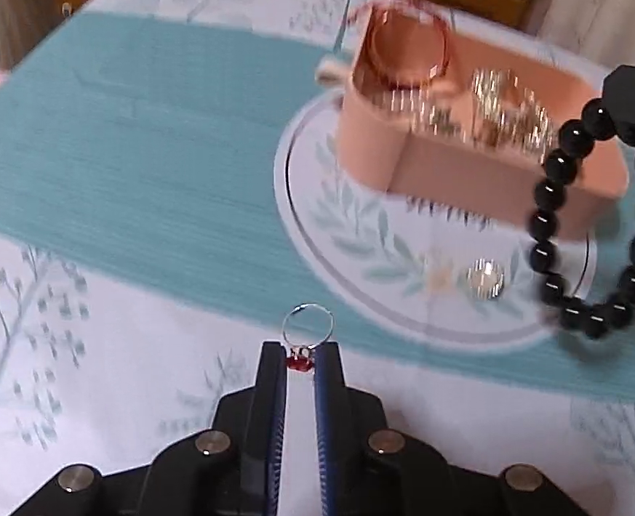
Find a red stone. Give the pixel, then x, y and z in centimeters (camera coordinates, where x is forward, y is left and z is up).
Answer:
[300,362], at (14.1, 0.6, -3.4)

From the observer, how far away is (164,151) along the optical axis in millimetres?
252

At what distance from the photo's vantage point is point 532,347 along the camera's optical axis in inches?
8.37

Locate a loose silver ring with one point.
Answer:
[485, 280]

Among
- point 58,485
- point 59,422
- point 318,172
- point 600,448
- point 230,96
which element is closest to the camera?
point 58,485

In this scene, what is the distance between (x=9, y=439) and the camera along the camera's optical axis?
0.498 feet

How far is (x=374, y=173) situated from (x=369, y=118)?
0.112 feet

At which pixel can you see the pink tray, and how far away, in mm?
(460, 187), 239 mm

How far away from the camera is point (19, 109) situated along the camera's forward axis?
259 millimetres

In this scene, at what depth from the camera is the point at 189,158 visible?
0.825 ft

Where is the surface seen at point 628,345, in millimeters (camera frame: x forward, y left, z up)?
(219, -188, -55)

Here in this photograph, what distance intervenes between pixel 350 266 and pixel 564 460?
15.1cm

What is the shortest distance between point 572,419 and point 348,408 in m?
0.17

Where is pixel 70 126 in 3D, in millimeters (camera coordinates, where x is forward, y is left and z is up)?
(255, 164, 86)

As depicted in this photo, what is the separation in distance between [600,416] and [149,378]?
0.23 meters

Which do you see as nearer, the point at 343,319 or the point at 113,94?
the point at 343,319

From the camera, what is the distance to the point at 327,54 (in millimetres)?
329

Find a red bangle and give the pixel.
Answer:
(405, 46)

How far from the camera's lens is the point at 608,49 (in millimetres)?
548

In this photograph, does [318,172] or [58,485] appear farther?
[318,172]

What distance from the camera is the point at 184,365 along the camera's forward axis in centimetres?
18.6
